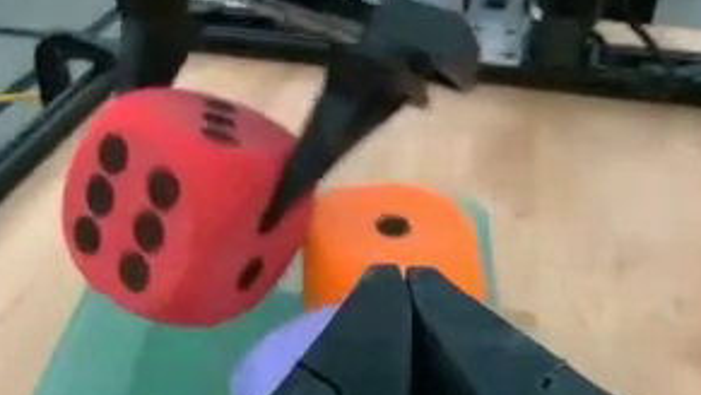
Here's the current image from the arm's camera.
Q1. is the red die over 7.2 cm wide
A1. Yes

